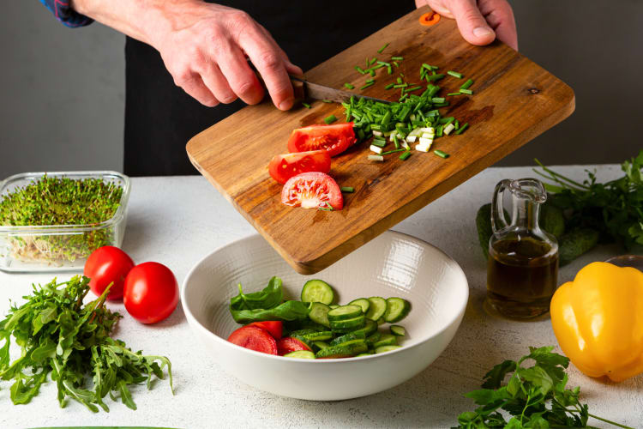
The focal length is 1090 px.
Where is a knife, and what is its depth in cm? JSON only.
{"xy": [325, 92], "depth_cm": 107.1}
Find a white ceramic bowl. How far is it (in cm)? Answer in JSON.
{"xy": [348, 282], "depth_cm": 104.6}
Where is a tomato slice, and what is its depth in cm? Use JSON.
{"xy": [322, 138], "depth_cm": 99.8}
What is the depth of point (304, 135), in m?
1.010
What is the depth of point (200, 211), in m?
1.240
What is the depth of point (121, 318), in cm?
104.4
